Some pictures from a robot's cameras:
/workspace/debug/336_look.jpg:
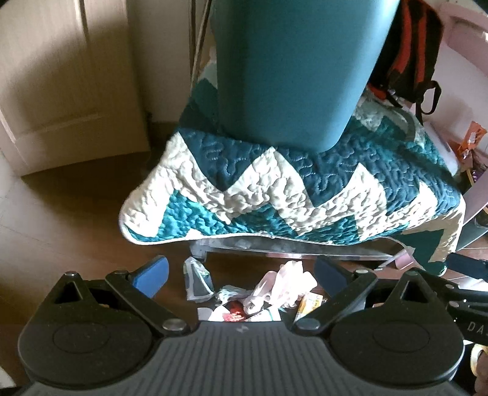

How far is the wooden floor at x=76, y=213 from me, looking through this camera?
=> ~26.5 inches.
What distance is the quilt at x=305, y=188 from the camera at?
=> ~12.3 inches.
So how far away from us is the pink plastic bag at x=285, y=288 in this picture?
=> ~20.3 inches.
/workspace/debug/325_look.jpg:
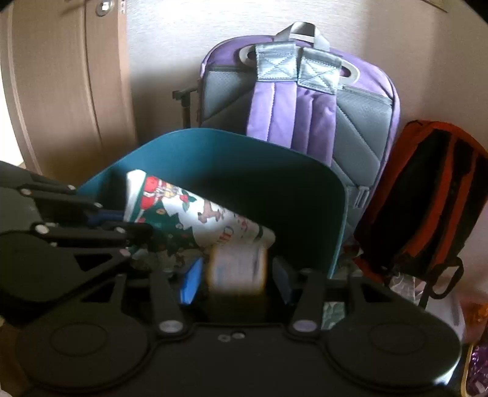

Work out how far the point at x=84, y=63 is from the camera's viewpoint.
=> ~17.6 inches.
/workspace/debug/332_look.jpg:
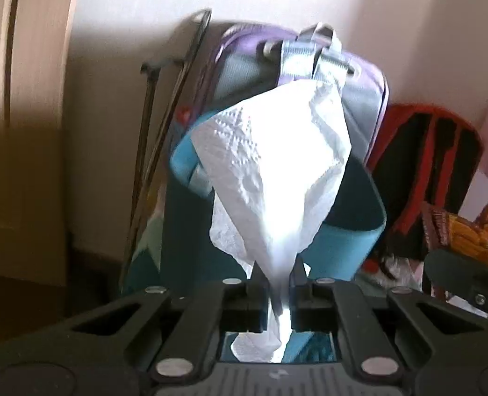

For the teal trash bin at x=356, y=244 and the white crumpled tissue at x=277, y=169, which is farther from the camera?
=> The teal trash bin.
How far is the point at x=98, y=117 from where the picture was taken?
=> ~29.6 inches.
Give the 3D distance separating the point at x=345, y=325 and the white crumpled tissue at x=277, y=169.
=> ~2.4 inches.
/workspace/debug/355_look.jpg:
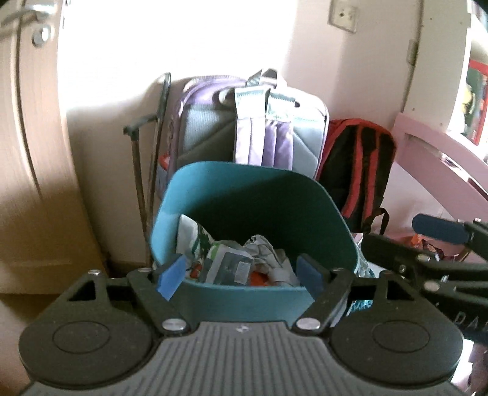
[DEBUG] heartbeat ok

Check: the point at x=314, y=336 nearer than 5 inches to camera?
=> Yes.
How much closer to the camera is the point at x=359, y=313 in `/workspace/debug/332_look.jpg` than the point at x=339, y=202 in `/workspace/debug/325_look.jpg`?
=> 4.4 inches.
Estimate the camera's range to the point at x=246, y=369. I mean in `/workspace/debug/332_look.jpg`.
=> ~2.4 inches.
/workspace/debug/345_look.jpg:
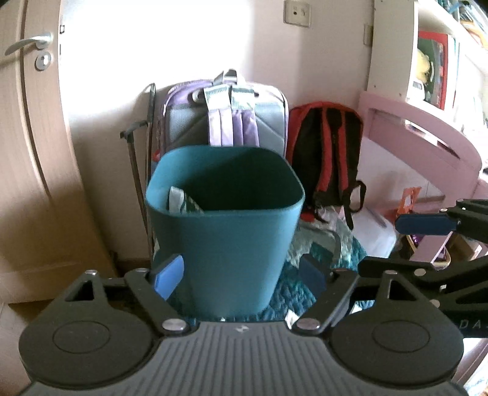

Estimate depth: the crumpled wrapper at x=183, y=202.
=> ~16.3 inches.
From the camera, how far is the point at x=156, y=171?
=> ~13.7 inches.
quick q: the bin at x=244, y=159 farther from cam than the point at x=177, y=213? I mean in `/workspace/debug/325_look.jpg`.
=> Yes.
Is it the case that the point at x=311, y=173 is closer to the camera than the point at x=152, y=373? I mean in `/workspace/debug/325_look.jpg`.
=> No.
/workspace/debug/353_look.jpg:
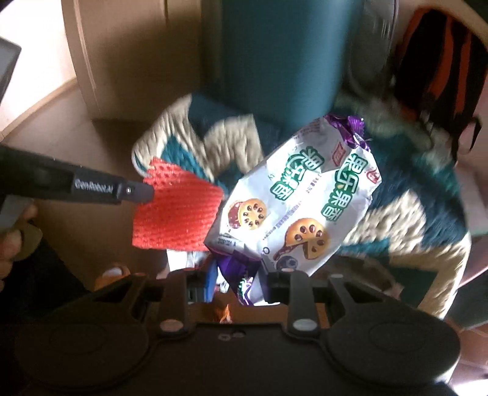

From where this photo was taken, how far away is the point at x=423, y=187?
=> ~11.2 inches.
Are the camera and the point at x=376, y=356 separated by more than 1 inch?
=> Yes.
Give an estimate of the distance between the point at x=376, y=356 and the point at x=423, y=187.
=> ~14.7 inches.
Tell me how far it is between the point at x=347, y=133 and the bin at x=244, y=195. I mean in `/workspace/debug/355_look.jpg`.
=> ~14.1 inches.
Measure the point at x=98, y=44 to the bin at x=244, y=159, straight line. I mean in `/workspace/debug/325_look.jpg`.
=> ~21.0 inches.
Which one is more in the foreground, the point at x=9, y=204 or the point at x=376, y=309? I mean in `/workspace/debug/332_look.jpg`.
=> The point at x=376, y=309.
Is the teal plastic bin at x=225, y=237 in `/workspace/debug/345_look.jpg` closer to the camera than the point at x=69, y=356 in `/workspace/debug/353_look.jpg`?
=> No.
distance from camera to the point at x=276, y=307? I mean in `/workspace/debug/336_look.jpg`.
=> ~20.2 inches.
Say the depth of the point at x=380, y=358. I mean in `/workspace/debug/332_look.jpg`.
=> ~2.4 inches.
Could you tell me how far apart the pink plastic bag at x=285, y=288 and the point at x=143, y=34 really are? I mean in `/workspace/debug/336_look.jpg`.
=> ~33.5 inches.
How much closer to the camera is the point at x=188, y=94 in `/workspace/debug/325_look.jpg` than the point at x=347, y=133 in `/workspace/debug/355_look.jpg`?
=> 3.1 inches.
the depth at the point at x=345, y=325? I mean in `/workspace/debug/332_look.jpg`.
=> ~3.0 inches.
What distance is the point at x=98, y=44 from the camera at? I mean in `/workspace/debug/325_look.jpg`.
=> ~15.8 inches.
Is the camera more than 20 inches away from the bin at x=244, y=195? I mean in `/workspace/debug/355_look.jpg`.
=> No.
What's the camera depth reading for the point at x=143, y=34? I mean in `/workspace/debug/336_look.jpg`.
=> ~21.0 inches.
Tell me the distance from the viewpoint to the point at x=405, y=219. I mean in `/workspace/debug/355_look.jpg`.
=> ~35.2 inches.
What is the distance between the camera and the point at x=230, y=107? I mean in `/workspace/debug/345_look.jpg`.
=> ~17.6 inches.
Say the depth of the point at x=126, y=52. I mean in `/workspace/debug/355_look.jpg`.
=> ~16.4 inches.
